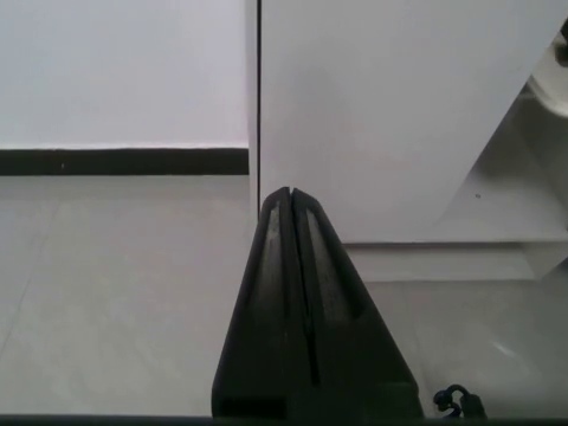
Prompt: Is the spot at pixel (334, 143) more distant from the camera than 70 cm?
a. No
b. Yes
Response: a

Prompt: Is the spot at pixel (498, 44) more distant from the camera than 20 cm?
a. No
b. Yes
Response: b

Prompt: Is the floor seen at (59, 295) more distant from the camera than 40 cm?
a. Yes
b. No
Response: a

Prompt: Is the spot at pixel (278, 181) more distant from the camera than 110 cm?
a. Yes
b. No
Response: b

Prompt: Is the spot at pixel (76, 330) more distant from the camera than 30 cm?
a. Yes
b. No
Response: a

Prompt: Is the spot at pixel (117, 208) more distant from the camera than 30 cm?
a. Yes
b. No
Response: a

